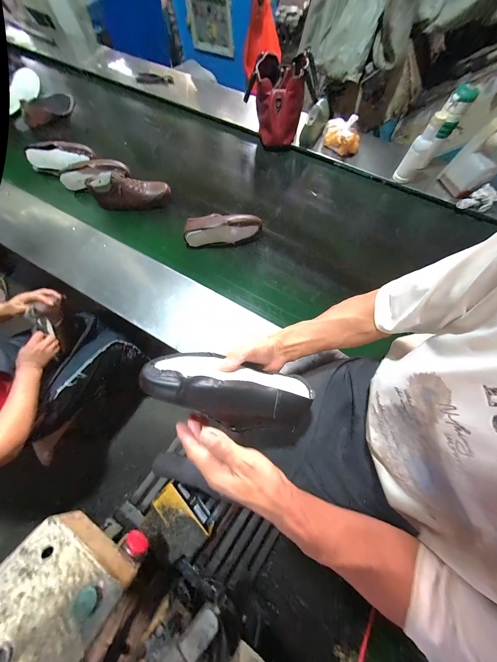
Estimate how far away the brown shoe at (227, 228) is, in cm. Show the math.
Edges: (183, 232), (262, 226)
Real size across the view ≈ 27.9 cm
Size in the image = √((262 − 183)² + (232 − 226)²) = 79 px
Focal length ≈ 220 px
Distance from the camera = focal length × real size / size in the image = 220 × 27.9 / 79 = 77.7 cm
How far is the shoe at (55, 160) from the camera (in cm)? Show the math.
Edges: (26, 158), (94, 154)
Real size across the view ≈ 28.3 cm
Size in the image = √((94 − 26)² + (158 − 154)²) = 68 px
Distance from the camera = focal length × real size / size in the image = 220 × 28.3 / 68 = 91.6 cm
